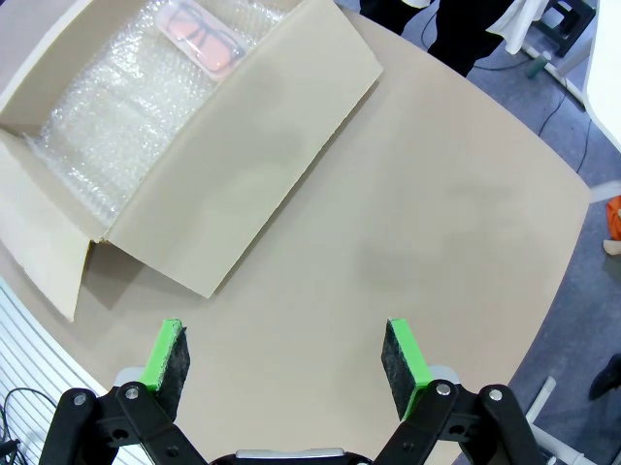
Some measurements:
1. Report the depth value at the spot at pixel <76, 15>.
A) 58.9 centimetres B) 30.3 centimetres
B
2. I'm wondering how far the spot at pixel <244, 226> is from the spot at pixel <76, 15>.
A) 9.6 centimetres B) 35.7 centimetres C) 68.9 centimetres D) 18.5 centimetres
B
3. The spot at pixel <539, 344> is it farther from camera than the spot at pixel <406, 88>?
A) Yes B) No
A
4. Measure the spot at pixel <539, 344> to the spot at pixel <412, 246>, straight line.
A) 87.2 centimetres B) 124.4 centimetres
B
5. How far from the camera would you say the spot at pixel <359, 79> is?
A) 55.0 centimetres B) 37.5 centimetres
B
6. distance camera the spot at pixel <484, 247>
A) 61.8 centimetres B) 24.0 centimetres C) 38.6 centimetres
C
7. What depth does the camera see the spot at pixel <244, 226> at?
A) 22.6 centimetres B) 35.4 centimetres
B
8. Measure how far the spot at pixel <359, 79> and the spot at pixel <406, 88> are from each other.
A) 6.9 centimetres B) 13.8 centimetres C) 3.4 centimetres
A
